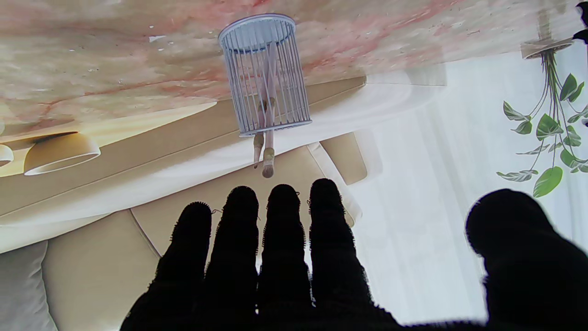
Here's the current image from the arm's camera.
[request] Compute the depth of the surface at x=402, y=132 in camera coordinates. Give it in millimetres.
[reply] 668 mm
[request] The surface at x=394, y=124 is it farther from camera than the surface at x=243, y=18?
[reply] yes
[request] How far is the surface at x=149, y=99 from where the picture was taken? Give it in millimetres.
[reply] 423 mm
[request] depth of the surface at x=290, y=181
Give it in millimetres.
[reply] 583 mm
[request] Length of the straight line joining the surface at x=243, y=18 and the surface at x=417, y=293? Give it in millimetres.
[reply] 736 mm
